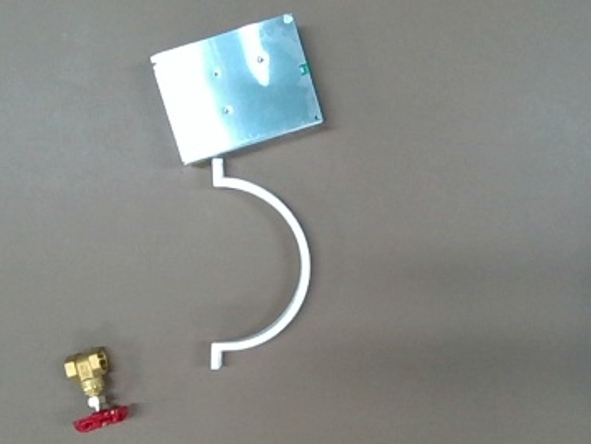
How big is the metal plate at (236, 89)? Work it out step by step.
True span: about 13.1 cm
Opposite edges: (166, 111), (308, 67)
Span in pixels = sqrt((308 - 166)^2 + (111 - 67)^2) = 149 px
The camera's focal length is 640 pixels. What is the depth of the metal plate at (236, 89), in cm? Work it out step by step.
Distance = focal length * true span / span in pixels = 640 * 13.1 / 149 = 56.3 cm
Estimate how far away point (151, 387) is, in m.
0.632
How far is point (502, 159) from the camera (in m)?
0.607
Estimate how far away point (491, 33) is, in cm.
59.3
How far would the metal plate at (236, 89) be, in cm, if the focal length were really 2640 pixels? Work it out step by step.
Distance = focal length * true span / span in pixels = 2640 * 13.1 / 149 = 232.1 cm
